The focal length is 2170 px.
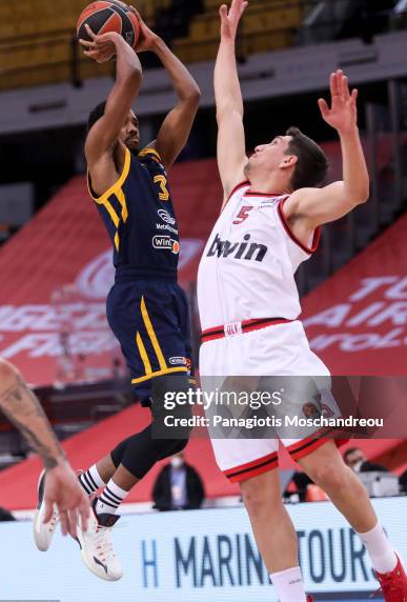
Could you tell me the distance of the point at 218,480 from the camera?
24.6m

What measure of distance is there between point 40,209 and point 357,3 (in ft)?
24.0

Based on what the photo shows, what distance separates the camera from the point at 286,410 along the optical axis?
961 cm

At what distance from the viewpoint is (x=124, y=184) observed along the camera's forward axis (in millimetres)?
11106

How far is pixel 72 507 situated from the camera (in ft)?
22.8

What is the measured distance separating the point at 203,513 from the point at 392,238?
17097 millimetres

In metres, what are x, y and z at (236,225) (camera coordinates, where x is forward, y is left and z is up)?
(10.39, -0.16, 0.36)

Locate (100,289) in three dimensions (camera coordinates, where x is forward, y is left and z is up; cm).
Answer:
(3134, 149, 16)

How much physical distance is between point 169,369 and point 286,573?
174cm

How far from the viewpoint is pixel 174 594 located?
14298 millimetres

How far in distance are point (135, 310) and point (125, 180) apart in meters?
0.68

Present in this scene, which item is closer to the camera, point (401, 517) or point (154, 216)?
point (154, 216)

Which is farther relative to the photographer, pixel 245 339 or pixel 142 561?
pixel 142 561

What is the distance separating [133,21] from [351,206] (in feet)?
8.48

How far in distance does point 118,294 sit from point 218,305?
1.09 meters

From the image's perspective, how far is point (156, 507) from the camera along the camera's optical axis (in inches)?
759

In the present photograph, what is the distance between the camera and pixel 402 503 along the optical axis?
1323 centimetres

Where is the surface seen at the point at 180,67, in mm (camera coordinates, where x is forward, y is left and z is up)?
(12011, 128, 1289)

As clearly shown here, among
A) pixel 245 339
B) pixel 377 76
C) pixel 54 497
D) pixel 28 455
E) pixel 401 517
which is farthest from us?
pixel 377 76

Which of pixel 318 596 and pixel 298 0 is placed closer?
pixel 318 596

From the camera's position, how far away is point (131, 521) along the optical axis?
1485 centimetres

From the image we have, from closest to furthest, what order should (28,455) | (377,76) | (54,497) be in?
(54,497) < (28,455) < (377,76)

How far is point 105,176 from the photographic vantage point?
1104cm
